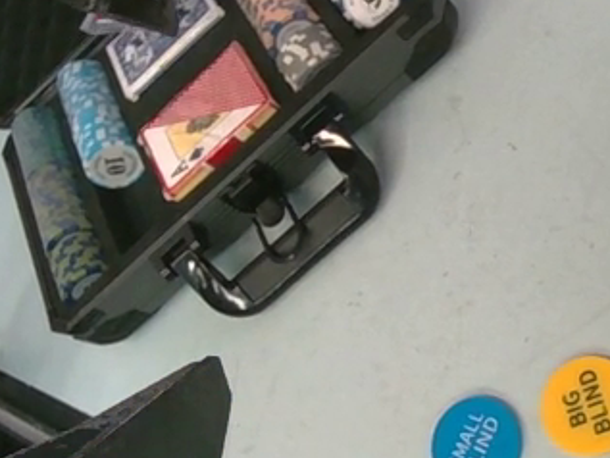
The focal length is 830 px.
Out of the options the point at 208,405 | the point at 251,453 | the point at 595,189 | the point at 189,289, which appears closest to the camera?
the point at 208,405

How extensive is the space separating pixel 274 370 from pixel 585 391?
8.03 inches

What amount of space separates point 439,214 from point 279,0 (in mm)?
172

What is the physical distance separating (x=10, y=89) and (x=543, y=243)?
0.470 metres

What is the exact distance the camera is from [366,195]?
50.9 centimetres

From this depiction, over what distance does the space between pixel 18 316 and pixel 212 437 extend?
1.942ft

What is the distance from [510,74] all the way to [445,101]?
0.045m

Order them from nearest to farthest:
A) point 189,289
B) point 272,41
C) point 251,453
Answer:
1. point 251,453
2. point 272,41
3. point 189,289

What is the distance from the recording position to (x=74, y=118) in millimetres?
631

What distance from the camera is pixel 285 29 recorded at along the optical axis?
535 millimetres

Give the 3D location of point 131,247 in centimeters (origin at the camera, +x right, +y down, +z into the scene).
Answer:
(-10.7, 1.3, 56.3)

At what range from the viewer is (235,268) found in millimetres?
552

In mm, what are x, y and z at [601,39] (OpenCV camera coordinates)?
(173, -112, 469)

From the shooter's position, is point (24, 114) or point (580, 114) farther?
point (24, 114)

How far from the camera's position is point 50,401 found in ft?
2.101

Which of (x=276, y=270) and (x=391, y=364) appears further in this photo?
(x=276, y=270)

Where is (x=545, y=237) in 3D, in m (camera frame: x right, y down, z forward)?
(0.132, 0.004, 0.442)

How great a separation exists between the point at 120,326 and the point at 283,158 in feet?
0.544

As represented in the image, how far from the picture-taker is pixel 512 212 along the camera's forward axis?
46.0 cm

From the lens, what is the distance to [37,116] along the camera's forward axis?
2.198ft

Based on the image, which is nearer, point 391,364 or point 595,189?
point 595,189

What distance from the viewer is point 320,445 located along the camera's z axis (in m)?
0.481

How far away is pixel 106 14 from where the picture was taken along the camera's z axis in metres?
0.502
